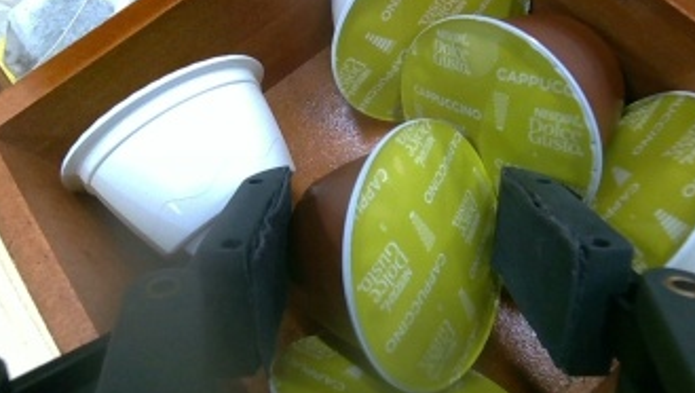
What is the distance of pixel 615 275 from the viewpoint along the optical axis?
0.06 metres

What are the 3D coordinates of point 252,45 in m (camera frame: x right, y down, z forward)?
(-0.025, -0.041, 0.122)

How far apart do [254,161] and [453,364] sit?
0.06m

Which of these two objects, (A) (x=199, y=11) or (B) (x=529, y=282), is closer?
(B) (x=529, y=282)

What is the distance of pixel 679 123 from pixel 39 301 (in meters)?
0.12

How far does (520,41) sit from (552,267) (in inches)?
1.70

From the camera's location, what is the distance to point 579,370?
0.07 meters

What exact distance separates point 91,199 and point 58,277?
35 millimetres

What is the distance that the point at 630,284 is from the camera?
6.4 cm

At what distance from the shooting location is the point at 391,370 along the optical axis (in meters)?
0.08

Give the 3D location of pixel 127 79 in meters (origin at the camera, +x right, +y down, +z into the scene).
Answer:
(-0.050, -0.027, 0.104)

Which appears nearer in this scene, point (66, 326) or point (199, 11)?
point (66, 326)

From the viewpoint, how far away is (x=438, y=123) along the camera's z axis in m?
0.09

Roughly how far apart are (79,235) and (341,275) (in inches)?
2.31

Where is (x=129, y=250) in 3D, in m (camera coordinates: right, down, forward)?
(-0.053, 0.013, 0.113)

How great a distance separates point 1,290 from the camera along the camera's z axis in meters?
0.14

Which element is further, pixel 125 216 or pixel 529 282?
pixel 125 216

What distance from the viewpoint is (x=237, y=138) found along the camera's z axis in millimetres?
97

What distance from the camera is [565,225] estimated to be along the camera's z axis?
0.07 m

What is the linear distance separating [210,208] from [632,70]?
0.319 ft

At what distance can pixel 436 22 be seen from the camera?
0.11 meters
